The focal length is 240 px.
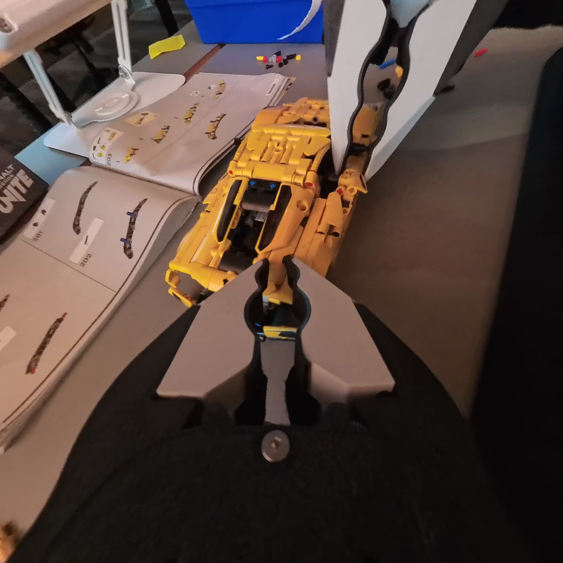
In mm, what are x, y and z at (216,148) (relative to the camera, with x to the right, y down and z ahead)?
(-79, -162, 287)

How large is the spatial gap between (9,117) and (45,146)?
3.107m

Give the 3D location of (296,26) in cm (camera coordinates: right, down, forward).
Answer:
(2.4, -41.8, 38.8)

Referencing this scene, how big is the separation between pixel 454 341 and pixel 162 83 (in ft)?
1.880

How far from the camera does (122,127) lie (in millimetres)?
323

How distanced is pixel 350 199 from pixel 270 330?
0.114 meters

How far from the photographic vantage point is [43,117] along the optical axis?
4.443 ft

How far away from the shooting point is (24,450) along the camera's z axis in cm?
17.8

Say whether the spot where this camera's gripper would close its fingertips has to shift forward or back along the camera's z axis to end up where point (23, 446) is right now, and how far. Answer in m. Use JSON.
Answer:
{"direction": "forward", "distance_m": 0.027}

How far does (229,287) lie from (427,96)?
0.541 feet

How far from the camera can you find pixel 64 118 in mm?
363

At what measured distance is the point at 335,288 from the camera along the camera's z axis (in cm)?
10.5

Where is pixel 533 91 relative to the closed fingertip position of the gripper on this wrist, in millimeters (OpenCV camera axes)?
(277, -194, 107)

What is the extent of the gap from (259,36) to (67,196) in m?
0.426

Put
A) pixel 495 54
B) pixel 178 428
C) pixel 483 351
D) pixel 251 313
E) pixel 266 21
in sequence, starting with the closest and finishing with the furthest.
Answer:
1. pixel 178 428
2. pixel 251 313
3. pixel 483 351
4. pixel 495 54
5. pixel 266 21

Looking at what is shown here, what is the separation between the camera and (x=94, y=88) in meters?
1.913

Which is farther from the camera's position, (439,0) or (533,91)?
(533,91)

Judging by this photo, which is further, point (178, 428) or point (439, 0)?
point (439, 0)

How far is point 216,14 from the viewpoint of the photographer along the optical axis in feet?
1.383

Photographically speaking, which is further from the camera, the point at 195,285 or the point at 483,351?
the point at 195,285

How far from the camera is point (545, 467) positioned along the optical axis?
11.5cm

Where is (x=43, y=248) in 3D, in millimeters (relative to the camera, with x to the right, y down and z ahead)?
(-270, -38, 268)

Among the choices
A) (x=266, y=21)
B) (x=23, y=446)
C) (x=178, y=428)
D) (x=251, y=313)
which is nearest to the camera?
(x=178, y=428)

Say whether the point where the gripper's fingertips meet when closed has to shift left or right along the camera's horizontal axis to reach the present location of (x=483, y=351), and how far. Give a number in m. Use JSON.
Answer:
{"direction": "right", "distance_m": 0.135}

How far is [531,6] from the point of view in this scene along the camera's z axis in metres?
0.187

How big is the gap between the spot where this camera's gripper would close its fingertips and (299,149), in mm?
90

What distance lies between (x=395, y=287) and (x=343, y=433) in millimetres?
158
